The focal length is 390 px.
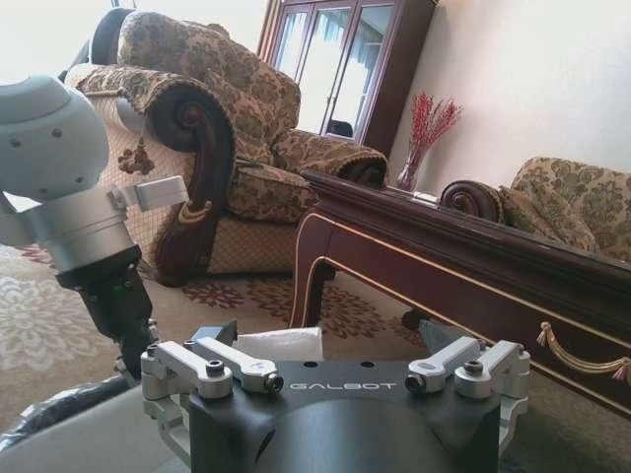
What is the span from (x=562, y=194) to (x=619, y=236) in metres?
0.35

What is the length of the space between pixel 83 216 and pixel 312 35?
3739mm

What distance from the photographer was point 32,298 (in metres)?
0.99

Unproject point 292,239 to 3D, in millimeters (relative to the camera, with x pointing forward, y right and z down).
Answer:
(1636, -78, 5)

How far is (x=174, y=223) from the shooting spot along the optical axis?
1244 millimetres

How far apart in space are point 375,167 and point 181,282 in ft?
3.31

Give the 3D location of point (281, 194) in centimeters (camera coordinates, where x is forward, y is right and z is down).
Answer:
(142.6, -10.8, -16.3)

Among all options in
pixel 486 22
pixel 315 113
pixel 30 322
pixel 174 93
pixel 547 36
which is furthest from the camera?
pixel 315 113

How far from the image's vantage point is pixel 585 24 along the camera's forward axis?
2.42 metres

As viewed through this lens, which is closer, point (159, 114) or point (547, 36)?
point (159, 114)

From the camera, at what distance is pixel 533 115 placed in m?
2.60

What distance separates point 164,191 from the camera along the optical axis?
335mm

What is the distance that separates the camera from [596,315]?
0.59m

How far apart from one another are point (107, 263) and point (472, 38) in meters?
3.32

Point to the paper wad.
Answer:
[284, 343]

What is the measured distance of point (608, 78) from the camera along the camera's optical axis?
2.32m

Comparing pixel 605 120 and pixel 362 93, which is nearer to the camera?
pixel 605 120

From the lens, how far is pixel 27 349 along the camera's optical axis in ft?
2.62
